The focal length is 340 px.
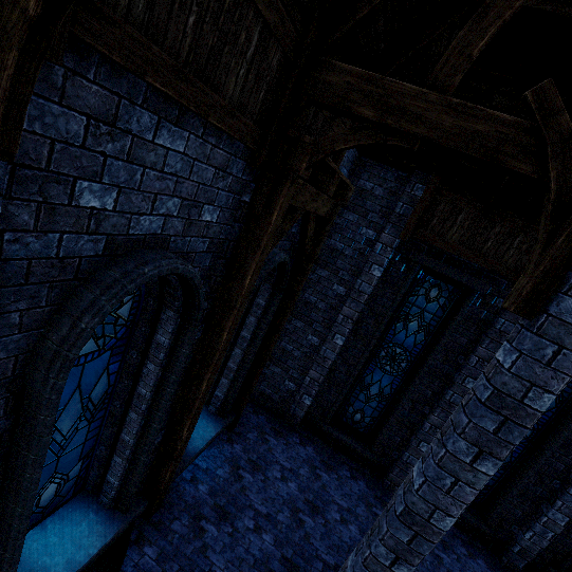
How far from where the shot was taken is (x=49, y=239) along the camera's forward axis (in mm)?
2054

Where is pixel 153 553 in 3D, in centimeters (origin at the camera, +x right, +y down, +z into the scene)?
(-205, 415, 489)

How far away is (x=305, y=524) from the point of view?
6558 mm

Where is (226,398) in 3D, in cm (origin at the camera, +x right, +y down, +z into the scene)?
(-134, 252, 735)

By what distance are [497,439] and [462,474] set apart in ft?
1.68

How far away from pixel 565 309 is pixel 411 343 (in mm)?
5666

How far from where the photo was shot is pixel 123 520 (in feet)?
15.0

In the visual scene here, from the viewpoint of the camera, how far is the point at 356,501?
7.76 metres

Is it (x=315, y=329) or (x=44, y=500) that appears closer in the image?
(x=44, y=500)

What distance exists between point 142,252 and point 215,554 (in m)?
5.34

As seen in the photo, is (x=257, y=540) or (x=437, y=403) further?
(x=437, y=403)

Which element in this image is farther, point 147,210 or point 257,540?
point 257,540

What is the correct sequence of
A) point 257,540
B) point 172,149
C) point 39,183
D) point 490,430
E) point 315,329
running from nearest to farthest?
1. point 39,183
2. point 172,149
3. point 490,430
4. point 257,540
5. point 315,329

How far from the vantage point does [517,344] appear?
3.29 meters

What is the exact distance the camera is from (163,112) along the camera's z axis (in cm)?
244

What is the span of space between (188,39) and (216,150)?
3.13 feet

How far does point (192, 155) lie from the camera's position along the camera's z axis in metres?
2.93

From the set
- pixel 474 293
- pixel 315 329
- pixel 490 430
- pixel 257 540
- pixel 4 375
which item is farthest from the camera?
pixel 315 329

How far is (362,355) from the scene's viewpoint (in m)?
8.65

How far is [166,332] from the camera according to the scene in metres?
3.88

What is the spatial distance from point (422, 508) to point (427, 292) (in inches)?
219

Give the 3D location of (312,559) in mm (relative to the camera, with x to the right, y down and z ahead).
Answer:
(471, 5026, 5944)

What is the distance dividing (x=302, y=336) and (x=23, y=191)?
764cm
